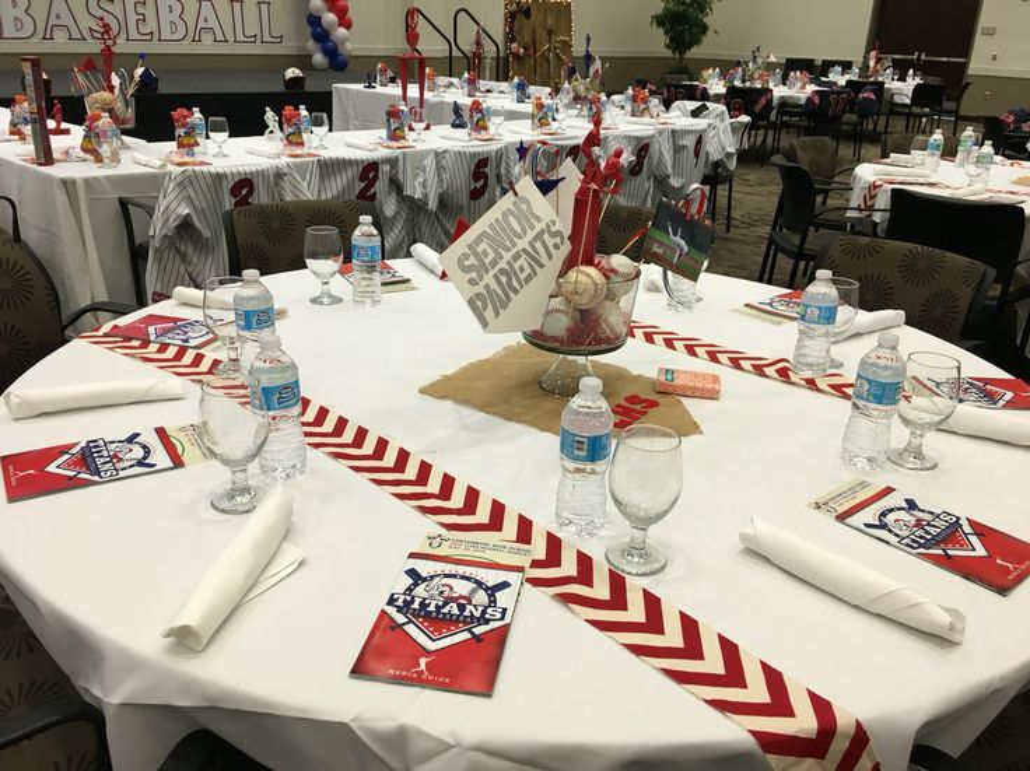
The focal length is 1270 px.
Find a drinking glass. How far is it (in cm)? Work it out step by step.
Pixel: (644, 493)
Edges: (634, 574), (651, 426)
Size in pixels = sqrt((651 - 634)^2 + (574 - 426)^2) = 149 px
Actual size ≈ 16.6 cm
Depth = focal length * actual size / size in pixels = 1270 * 16.6 / 149 = 141.5 cm
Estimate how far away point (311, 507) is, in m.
1.538
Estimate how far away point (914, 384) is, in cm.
174.1
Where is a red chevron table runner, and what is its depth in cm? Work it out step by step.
Pixel: (739, 358)
Edges: (630, 328), (848, 389)
Size in pixels = sqrt((848 - 630)^2 + (389 - 328)^2) = 226 px
Actual size ≈ 36.8 cm
Depth = focal length * actual size / size in pixels = 1270 * 36.8 / 226 = 206.8 cm
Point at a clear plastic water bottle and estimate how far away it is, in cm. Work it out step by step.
Pixel: (584, 461)
Edges: (578, 535), (591, 377)
Size in pixels = sqrt((591 - 578)^2 + (535 - 377)^2) = 159 px
Actual size ≈ 18.9 cm
Depth = focal length * actual size / size in pixels = 1270 * 18.9 / 159 = 151.0 cm
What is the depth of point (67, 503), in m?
1.527
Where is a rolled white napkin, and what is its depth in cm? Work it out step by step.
Pixel: (852, 581)
Edges: (741, 531), (964, 634)
Size in pixels = sqrt((964 - 741)^2 + (634 - 531)^2) = 246 px
Actual size ≈ 26.9 cm
Depth = focal length * actual size / size in pixels = 1270 * 26.9 / 246 = 138.9 cm
